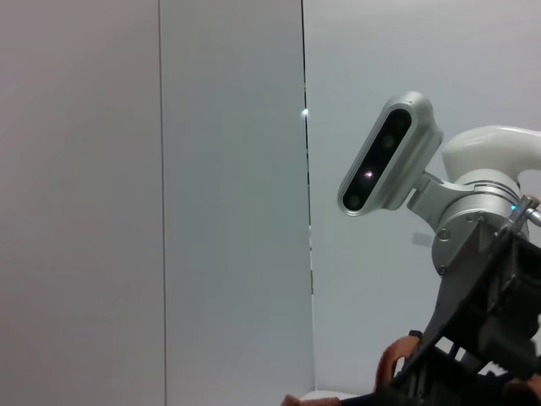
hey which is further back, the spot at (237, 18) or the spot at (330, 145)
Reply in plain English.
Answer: The spot at (330, 145) is the more distant one.
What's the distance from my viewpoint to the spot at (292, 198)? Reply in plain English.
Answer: 0.921 m or so.
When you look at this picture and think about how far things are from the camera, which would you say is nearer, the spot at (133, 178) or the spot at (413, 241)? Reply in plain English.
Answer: The spot at (133, 178) is nearer.
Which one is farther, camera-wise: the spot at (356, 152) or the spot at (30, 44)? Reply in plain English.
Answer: the spot at (356, 152)
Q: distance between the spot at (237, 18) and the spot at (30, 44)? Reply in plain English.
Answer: Somewhere around 0.381 m.
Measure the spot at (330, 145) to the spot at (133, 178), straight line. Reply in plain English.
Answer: Roughly 0.475 m.
